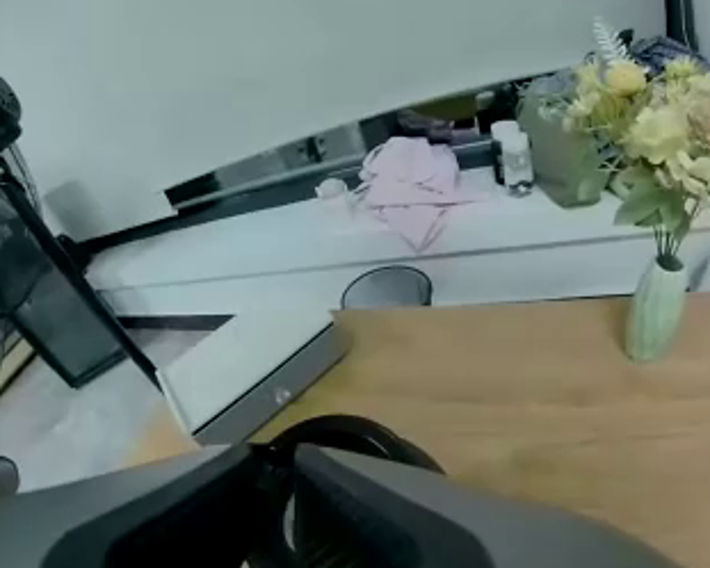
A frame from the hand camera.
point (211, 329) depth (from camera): 132.3 centimeters
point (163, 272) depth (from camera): 116.3 centimeters
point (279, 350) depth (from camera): 43.1 centimeters
